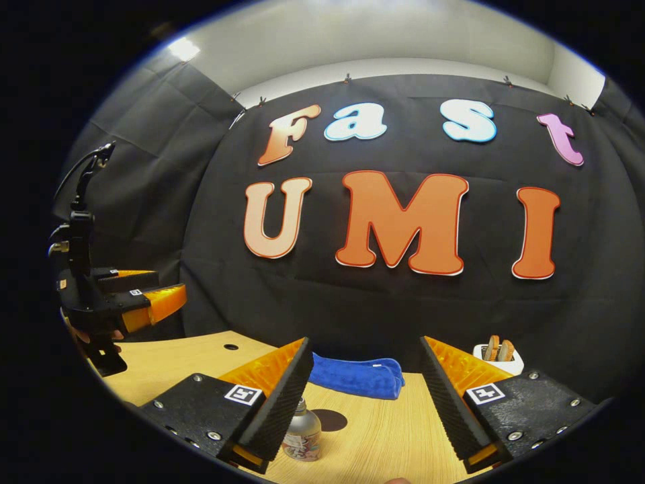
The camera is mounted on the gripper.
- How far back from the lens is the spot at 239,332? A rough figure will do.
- 75 cm, roughly.
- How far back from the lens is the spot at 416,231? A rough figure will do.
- 51 cm, roughly.
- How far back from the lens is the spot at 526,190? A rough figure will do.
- 37 cm, roughly.
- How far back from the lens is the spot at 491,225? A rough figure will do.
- 42 cm, roughly.
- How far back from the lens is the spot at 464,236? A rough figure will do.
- 45 cm, roughly.
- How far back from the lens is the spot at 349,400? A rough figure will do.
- 38 cm, roughly.
